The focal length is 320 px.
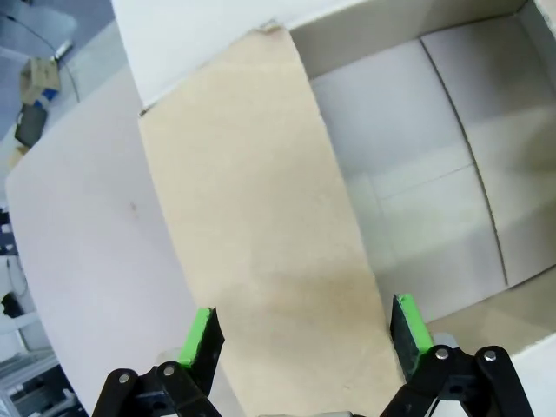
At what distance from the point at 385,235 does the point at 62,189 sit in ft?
1.34

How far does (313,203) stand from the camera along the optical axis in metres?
0.15

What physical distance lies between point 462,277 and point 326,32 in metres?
0.23

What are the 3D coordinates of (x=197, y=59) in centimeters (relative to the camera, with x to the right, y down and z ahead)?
(-5.4, -10.4, 19.1)

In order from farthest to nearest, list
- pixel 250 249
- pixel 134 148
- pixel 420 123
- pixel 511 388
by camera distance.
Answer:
pixel 134 148 > pixel 420 123 > pixel 250 249 > pixel 511 388

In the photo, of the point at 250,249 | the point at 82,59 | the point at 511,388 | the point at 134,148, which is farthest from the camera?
the point at 82,59

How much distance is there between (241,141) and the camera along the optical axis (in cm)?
16.1

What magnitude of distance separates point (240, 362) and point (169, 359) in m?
0.09

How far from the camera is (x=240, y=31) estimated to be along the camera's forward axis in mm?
181

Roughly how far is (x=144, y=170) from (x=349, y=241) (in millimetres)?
264

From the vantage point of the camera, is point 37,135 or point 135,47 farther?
point 37,135

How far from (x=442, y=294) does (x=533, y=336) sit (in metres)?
0.10

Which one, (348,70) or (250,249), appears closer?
(250,249)

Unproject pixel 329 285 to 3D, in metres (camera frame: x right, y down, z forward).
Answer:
(0.025, 0.035, 0.148)

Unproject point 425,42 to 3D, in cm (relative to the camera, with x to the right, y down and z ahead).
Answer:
(13.1, -15.3, 23.2)

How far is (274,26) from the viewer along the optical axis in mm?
140

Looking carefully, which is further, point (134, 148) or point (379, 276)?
point (134, 148)

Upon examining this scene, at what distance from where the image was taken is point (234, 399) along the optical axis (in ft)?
1.04

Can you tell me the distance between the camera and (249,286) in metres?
0.17

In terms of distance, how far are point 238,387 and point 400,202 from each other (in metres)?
0.20

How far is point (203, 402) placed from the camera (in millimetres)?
81

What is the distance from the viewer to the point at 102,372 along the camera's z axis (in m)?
0.38

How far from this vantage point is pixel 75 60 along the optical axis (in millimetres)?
1454
